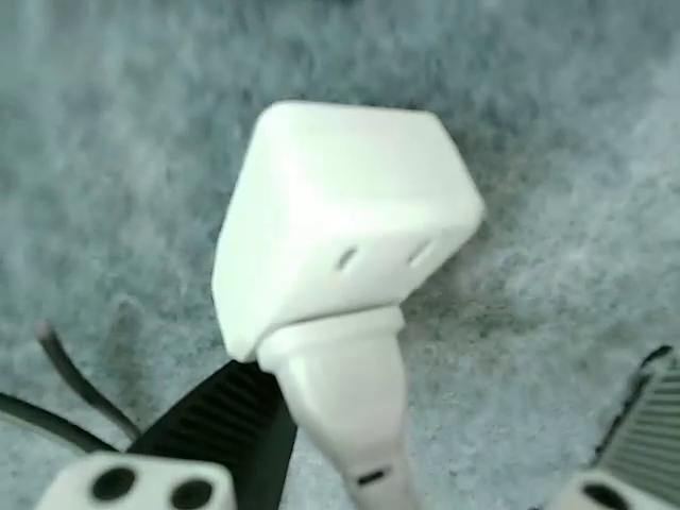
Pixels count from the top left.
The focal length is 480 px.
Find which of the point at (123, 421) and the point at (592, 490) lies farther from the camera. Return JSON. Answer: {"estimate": "point at (123, 421)"}
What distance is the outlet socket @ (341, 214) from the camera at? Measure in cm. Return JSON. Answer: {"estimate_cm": 6.9}
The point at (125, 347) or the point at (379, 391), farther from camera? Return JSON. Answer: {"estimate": "point at (125, 347)"}
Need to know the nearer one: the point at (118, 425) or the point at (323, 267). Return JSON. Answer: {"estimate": "point at (323, 267)"}
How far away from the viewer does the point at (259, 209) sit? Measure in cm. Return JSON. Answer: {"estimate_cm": 7.6}
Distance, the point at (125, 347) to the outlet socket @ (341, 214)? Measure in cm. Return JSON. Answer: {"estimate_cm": 7.3}
